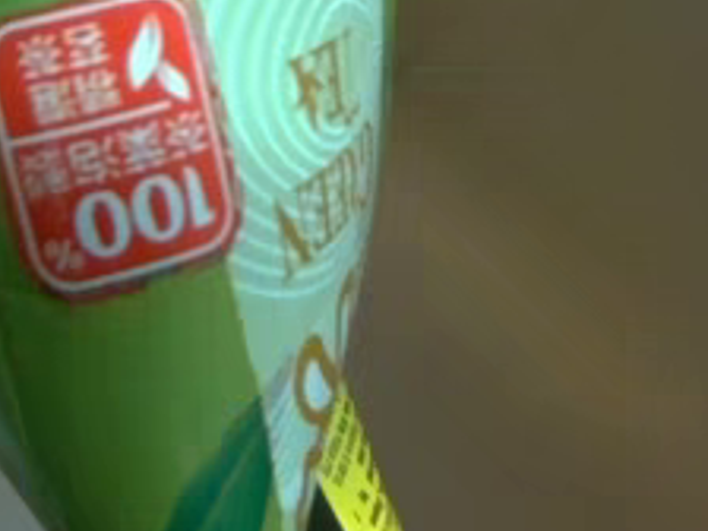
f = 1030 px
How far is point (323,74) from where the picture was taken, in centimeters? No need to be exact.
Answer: about 7 cm
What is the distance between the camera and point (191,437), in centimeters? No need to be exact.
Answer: about 7 cm
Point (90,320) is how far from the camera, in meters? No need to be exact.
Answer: about 0.06 m
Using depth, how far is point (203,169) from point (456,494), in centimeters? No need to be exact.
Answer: about 37 cm
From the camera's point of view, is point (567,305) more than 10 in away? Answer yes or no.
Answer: yes
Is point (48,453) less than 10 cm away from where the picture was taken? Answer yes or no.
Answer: yes
